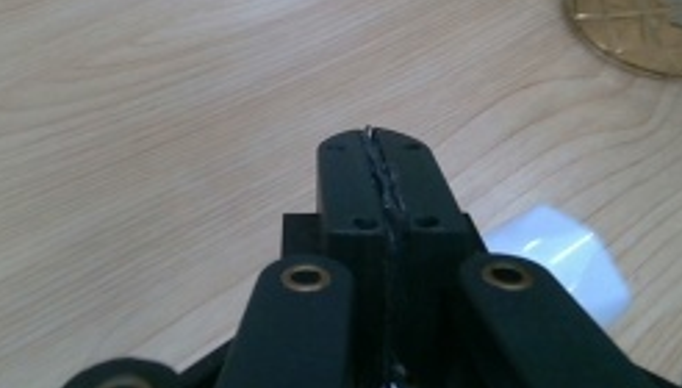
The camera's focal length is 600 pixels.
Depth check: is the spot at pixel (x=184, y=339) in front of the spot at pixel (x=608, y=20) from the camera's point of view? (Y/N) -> Y
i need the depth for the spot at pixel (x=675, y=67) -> 22.7 cm
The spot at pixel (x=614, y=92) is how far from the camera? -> 22.7 cm
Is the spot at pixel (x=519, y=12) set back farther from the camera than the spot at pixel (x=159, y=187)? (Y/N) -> Y
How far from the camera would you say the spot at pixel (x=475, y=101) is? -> 22.0 cm
